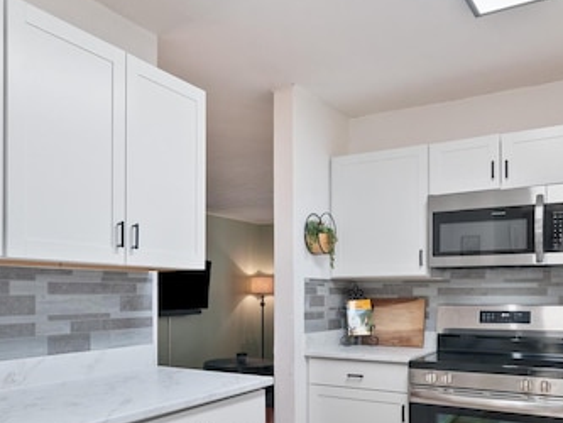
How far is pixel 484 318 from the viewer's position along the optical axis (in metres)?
3.28

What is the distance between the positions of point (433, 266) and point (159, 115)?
72.7 inches

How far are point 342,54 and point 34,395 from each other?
2186 millimetres

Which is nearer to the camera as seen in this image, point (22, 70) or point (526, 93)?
point (22, 70)

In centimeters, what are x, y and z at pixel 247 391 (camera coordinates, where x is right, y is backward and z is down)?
(-13, -198, 67)

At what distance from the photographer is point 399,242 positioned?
11.0 feet

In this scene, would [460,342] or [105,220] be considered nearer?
[105,220]

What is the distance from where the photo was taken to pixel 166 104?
224 cm

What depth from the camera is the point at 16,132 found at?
5.49 feet

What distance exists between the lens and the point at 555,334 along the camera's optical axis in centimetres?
306

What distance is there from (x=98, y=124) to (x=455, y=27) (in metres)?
1.69

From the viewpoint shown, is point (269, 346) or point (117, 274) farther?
point (269, 346)

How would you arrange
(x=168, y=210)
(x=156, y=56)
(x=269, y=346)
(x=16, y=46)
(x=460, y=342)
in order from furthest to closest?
(x=269, y=346) → (x=460, y=342) → (x=156, y=56) → (x=168, y=210) → (x=16, y=46)

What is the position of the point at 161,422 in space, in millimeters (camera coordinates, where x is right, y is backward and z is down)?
(-369, -1608, 645)

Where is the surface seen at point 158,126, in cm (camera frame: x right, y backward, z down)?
(-49, -220, -33)

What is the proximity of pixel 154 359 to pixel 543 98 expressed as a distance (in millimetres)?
2667

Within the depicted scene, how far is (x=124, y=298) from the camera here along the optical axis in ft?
7.73

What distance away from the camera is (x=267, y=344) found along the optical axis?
8342mm

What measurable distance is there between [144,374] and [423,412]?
1477 mm

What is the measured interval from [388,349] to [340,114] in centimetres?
163

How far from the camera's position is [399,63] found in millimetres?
3075

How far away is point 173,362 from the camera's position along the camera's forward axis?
6.63m

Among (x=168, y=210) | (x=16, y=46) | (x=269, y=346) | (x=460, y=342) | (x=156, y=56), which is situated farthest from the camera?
(x=269, y=346)
